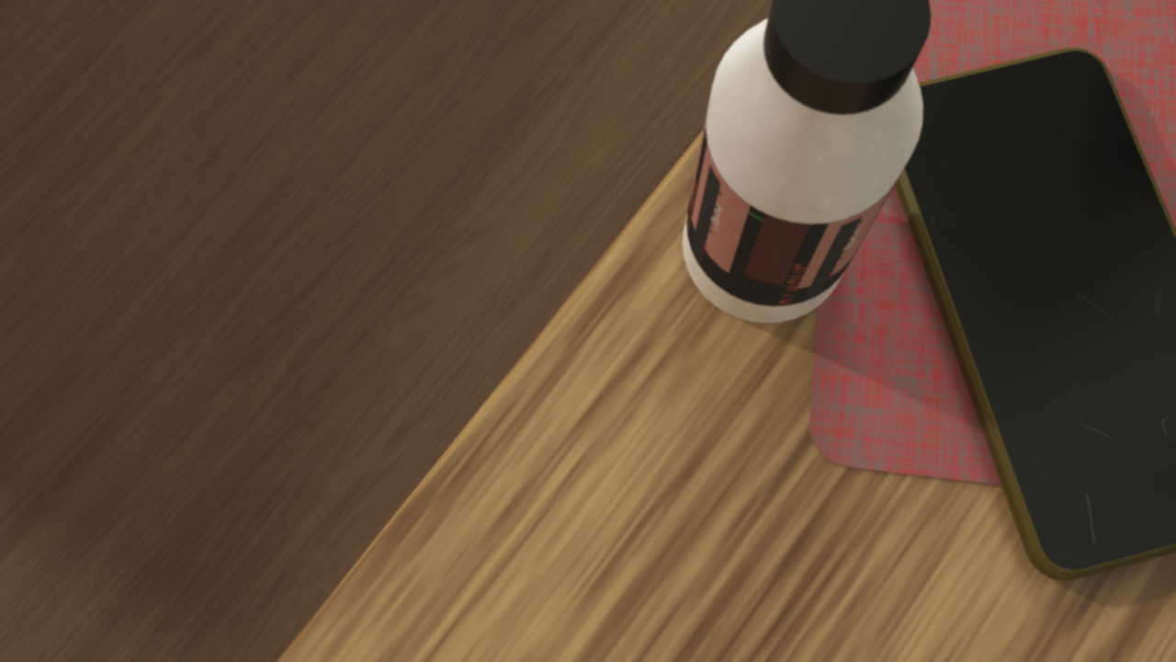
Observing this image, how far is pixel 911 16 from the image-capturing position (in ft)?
0.79

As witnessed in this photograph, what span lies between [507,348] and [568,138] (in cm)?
19.4

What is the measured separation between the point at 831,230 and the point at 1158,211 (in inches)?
4.84

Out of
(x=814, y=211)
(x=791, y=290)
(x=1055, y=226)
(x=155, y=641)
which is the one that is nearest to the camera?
(x=814, y=211)

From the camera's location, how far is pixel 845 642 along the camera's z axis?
329 mm

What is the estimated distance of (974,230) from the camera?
1.158ft

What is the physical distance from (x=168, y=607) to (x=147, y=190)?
0.35m

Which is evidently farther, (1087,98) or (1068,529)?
(1087,98)

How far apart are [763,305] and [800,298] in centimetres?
1.0

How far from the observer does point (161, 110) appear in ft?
3.64

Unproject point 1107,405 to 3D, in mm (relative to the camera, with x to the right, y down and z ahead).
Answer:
(137, 20, 338)

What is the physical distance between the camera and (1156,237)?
0.35 m

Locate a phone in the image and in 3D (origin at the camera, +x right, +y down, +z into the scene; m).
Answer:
[1056,301], at (0.127, -0.008, 0.347)

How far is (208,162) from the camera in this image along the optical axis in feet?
3.59

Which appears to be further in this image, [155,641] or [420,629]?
[155,641]

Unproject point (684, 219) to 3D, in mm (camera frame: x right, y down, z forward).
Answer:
(27, -32, 363)

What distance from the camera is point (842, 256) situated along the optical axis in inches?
12.35

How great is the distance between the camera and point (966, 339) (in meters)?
0.34
